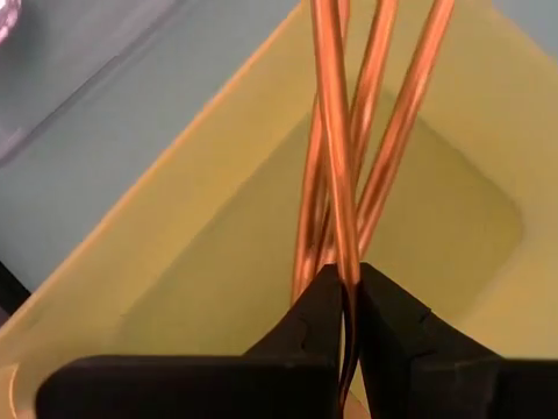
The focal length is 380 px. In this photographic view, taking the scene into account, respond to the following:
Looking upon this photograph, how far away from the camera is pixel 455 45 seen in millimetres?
166

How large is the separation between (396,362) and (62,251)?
6.30 inches

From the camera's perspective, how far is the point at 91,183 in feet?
0.571

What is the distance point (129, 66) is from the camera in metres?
0.176

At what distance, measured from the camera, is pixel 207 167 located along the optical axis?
0.170 meters

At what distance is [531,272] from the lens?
6.19 inches

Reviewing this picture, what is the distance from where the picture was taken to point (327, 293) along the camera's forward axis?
83mm

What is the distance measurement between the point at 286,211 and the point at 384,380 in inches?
4.03

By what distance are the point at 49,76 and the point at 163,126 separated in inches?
2.21

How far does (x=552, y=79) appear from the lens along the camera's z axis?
0.162 meters

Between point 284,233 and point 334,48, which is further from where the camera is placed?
point 284,233

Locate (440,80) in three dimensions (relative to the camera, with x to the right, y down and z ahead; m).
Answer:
(0.073, -0.058, 0.165)

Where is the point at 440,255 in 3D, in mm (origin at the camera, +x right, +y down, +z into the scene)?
(71, 20, 161)

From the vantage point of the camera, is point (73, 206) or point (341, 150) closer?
point (341, 150)

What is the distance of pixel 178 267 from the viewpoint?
0.166m

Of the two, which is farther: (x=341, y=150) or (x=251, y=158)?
(x=251, y=158)

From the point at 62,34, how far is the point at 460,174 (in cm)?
19.0
